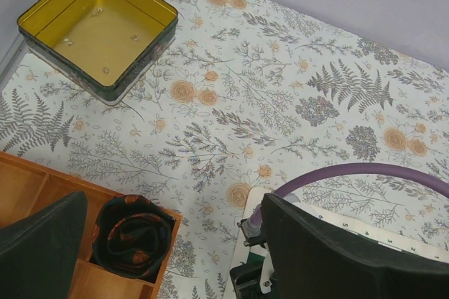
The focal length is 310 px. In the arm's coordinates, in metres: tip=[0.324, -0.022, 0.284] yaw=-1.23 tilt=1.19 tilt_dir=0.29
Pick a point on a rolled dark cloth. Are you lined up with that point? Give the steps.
Rolled dark cloth: pixel (132, 232)
Going straight down, the gripper lands at: (153, 236)
Gap right in the picture ≈ -0.025 m
Gap up in the picture ≈ 0.005 m
Picture right, in the arm's axes = (cos(yaw), sin(yaw)) = (cos(-1.23), sin(-1.23)) = (0.334, -0.942)
Picture up, in the arm's axes = (-sin(yaw), cos(yaw)) = (0.942, 0.334)
Move = gap right * picture right + gap up * picture up = -0.025 * (0.334, -0.942) + 0.005 * (0.942, 0.334) = (-0.004, 0.025) m
New position = tip + move = (0.324, -0.022) + (-0.004, 0.025) = (0.320, 0.003) m
Length of the move = sqrt((-0.004)^2 + 0.025^2) = 0.025 m
Lined up (within 0.02 m)? 0.025 >= 0.02, so no
